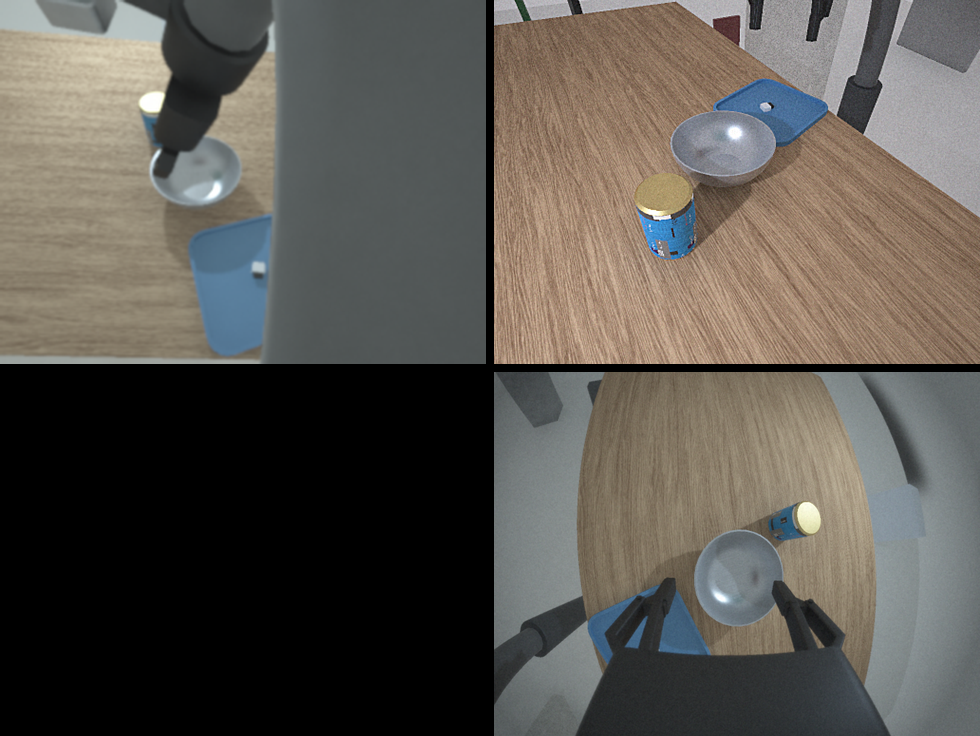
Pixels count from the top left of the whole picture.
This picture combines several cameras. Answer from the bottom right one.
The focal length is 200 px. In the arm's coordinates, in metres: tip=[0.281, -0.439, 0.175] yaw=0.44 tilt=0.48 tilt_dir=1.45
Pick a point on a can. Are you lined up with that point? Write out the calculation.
Can: pixel (795, 522)
Spot straight below the gripper: (688, 573)
Error right in the picture ≈ 0.185 m
Error up in the picture ≈ 0.106 m
Picture right, in the arm's axes = (cos(yaw), sin(yaw)) = (cos(0.44), sin(0.44)) = (0.905, 0.426)
Picture up, in the arm's axes = (-sin(yaw), cos(yaw)) = (-0.426, 0.905)
Move = error right · picture right + error up · picture up = 0.185 · (0.905, 0.426) + 0.106 · (-0.426, 0.905) = (0.122, 0.175) m
Goal = tip + move = (0.281, -0.439) + (0.122, 0.175) = (0.403, -0.264) m
Length of the move = √(0.122² + 0.175²) = 0.213 m
Lined up (within 0.02 m)? 0.213 ≥ 0.02, so no
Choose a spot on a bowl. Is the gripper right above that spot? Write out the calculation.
Bowl: pixel (737, 578)
Spot straight below the gripper: (688, 573)
Error right in the picture ≈ 0.108 m
Error up in the picture ≈ -0.008 m
Picture right, in the arm's axes = (cos(yaw), sin(yaw)) = (cos(0.44), sin(0.44)) = (0.905, 0.426)
Picture up, in the arm's axes = (-sin(yaw), cos(yaw)) = (-0.426, 0.905)
Move = error right · picture right + error up · picture up = 0.108 · (0.905, 0.426) + (-0.008) · (-0.426, 0.905) = (0.101, 0.039) m
Goal = tip + move = (0.281, -0.439) + (0.101, 0.039) = (0.382, -0.400) m
Length of the move = √(0.101² + 0.039²) = 0.108 m
Lined up (within 0.02 m)? 0.108 ≥ 0.02, so no
